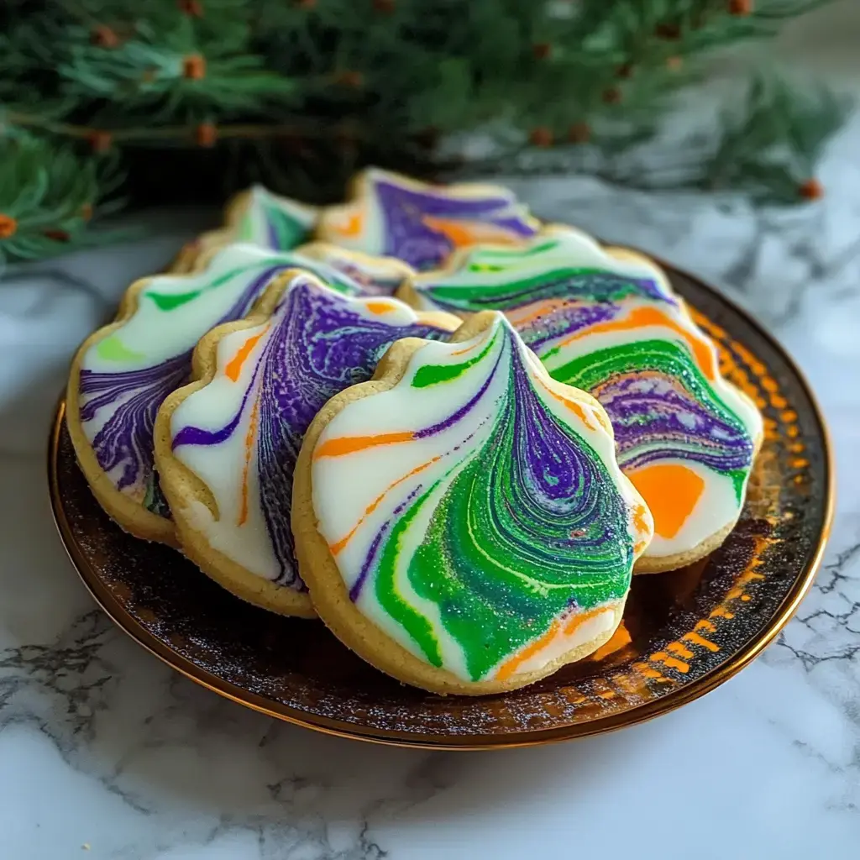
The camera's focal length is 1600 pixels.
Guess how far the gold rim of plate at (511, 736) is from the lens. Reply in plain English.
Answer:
Relative to the camera, the gold rim of plate at (511, 736) sits at a depth of 37.6 cm.
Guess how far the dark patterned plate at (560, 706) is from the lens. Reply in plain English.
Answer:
Relative to the camera, the dark patterned plate at (560, 706) sits at a depth of 38.5 cm.
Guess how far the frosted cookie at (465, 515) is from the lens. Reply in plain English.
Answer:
Relative to the camera, the frosted cookie at (465, 515) sits at a depth of 38.8 cm.
